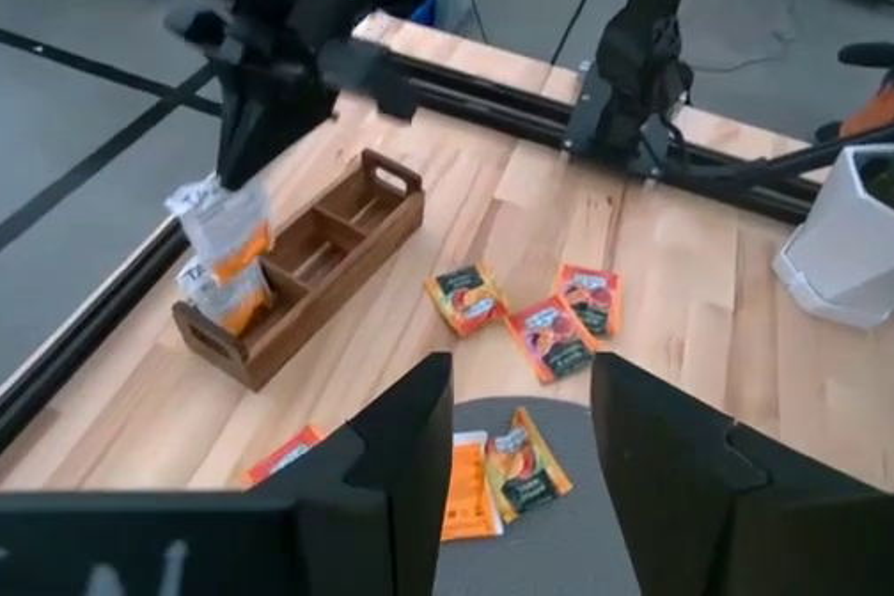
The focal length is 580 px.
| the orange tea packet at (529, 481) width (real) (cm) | 6 |
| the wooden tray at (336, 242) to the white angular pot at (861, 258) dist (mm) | 496 |
